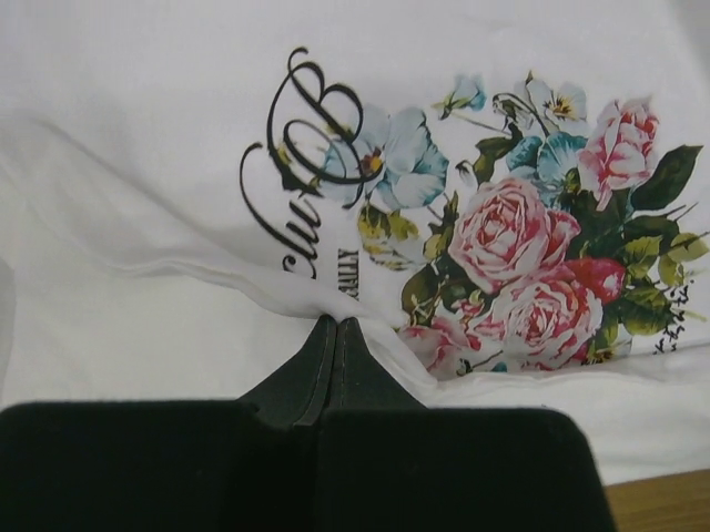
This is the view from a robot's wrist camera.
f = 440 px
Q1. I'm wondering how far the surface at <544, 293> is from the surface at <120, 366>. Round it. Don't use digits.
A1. Twenty-three centimetres.

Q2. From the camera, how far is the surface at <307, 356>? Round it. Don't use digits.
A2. Ten centimetres.

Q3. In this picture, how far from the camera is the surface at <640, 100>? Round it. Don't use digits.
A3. Twenty-two centimetres.

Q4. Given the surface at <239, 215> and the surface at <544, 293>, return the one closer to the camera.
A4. The surface at <239, 215>.

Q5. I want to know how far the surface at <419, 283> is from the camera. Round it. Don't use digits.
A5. Twenty-three centimetres.

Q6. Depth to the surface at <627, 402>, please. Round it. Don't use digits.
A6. Twenty-seven centimetres.

